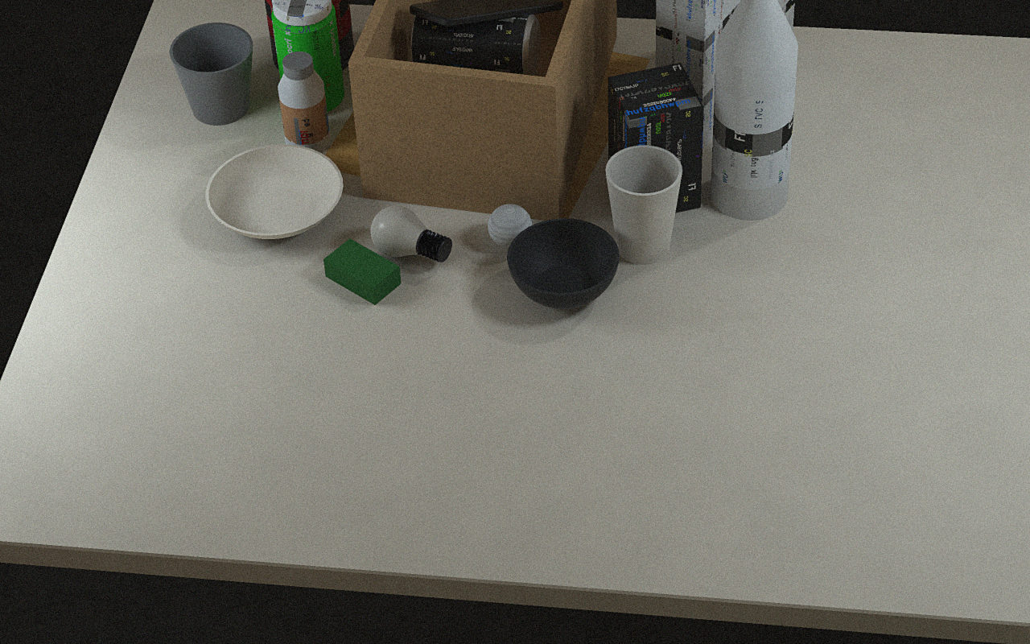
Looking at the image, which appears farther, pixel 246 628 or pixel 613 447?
pixel 246 628

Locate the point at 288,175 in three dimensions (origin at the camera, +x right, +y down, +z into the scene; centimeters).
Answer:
(-22.8, -14.7, 222.0)

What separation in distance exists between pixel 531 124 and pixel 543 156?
0.04m

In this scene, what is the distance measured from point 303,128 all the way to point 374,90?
15.1cm

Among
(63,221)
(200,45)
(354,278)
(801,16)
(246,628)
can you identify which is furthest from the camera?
(801,16)

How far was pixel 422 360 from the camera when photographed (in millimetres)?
2040

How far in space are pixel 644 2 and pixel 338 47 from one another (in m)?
1.38

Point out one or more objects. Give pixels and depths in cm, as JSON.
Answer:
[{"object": "bottle", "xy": [303, 103], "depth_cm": 220.4}, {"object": "ball", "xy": [508, 224], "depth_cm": 211.3}]

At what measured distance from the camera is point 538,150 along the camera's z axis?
2.11 m

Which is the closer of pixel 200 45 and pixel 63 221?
pixel 200 45

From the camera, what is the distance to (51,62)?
138.07 inches

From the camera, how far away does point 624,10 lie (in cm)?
355.2

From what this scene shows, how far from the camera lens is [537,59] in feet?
7.24

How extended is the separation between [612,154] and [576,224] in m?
0.10

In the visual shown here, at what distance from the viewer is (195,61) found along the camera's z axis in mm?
2301

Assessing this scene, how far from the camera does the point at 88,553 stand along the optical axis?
189.7cm

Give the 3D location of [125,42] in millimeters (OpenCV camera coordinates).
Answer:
(-624, -448, 3538)

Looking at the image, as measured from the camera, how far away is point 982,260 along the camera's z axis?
2.11 m
